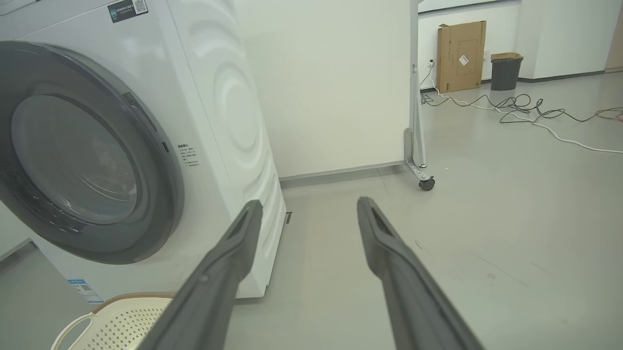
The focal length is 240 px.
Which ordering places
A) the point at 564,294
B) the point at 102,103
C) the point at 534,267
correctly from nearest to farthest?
the point at 102,103 → the point at 564,294 → the point at 534,267

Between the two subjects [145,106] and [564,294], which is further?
[564,294]

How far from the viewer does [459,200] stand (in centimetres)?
93.0

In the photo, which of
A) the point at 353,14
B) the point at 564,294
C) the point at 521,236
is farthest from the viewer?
the point at 353,14

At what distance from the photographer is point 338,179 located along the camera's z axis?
1.272 meters

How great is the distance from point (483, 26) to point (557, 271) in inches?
110.20

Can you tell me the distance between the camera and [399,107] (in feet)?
3.509

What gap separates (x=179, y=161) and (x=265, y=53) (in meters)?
0.685

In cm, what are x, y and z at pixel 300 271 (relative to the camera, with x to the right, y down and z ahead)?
(-3.4, 29.9, 74.4)

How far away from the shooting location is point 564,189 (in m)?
0.867

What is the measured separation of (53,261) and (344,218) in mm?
909

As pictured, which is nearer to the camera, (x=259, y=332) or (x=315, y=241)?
(x=259, y=332)

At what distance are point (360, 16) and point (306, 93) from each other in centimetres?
35.8

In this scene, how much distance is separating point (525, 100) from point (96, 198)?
278.9 centimetres

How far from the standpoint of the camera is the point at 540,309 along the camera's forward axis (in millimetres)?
514

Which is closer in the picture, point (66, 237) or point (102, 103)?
point (102, 103)

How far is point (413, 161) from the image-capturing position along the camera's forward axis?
45.98 inches

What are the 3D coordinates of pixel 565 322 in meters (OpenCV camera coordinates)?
(0.541, 0.312, 0.480)

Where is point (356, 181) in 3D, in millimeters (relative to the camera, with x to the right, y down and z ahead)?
(227, 29, 1219)

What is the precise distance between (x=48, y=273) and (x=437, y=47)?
3.457 meters

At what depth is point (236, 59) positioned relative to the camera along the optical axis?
63.7cm

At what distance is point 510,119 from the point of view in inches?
64.81

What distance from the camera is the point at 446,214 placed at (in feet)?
2.852
